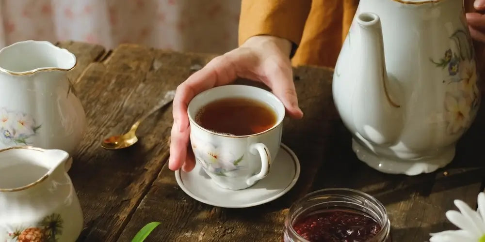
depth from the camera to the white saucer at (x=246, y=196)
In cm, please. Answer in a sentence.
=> The white saucer at (x=246, y=196) sits 86.3 cm from the camera.
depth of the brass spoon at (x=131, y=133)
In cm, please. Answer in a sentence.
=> The brass spoon at (x=131, y=133) sits 95.5 cm from the camera.
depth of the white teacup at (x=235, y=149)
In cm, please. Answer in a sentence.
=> The white teacup at (x=235, y=149) sits 82.9 cm from the camera.
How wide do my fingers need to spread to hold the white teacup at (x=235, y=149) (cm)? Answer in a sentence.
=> A grasp on the white teacup at (x=235, y=149) requires a jaw opening of about 8.7 cm.
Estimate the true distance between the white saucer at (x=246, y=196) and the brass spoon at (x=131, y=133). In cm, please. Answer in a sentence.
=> Going straight from the white saucer at (x=246, y=196) to the brass spoon at (x=131, y=133) covers 16.8 cm.
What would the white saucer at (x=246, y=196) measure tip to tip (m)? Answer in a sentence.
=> Along its longest axis, the white saucer at (x=246, y=196) measures 0.118 m.
